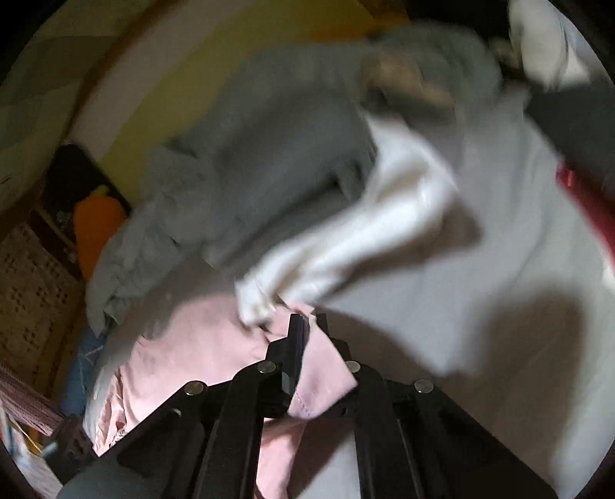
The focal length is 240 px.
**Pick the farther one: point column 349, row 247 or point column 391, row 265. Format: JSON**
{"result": "point column 391, row 265"}

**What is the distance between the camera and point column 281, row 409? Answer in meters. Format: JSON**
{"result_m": 0.073}

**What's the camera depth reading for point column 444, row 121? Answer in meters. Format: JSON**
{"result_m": 0.213}

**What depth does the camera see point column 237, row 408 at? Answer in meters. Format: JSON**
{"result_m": 0.057}

